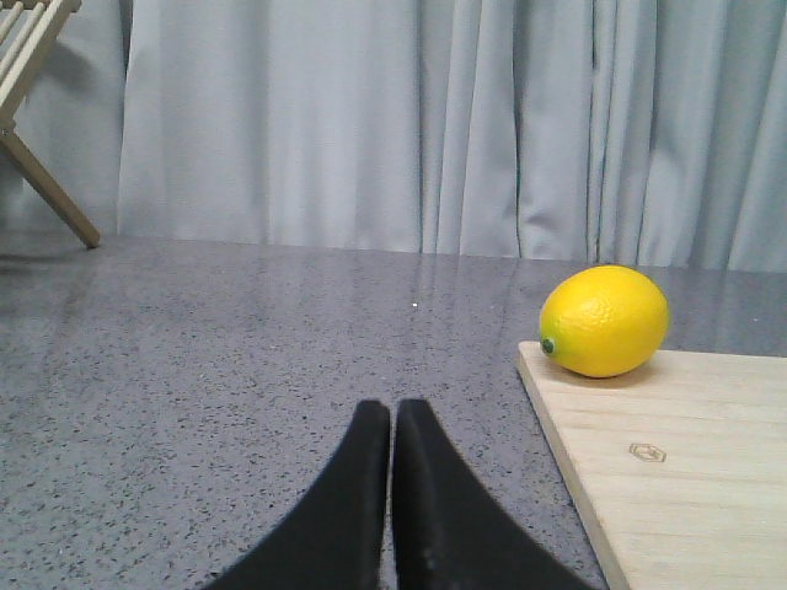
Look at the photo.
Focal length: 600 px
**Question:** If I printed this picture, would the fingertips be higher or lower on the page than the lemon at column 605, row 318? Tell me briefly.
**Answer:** The fingertips are lower in the picture.

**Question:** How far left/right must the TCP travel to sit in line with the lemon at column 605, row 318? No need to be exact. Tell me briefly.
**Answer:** Just about 0.12 metres to the right.

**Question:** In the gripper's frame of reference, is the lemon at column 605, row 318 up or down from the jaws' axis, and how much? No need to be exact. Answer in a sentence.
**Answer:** It's 0.08 metres down in the gripper's frame.

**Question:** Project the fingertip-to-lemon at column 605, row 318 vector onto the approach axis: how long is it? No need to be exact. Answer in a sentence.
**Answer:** The lemon at column 605, row 318 is 0.22 metres ahead.

